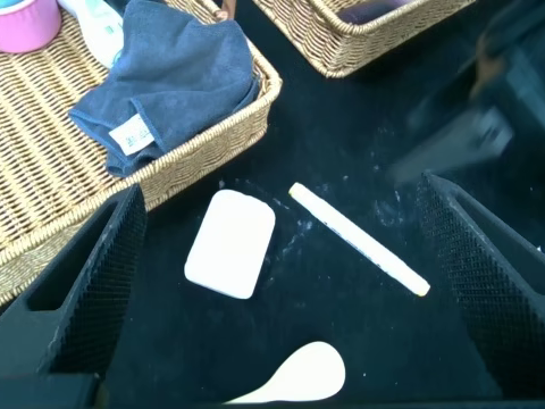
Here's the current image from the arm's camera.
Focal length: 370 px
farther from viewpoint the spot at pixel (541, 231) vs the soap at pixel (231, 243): The spot at pixel (541, 231).
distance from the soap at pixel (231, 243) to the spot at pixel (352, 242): 11 cm.
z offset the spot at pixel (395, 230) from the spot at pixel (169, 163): 9 cm.
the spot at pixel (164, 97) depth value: 30 cm.
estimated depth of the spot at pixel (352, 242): 34 cm.
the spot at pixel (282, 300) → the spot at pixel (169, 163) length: 15 cm.
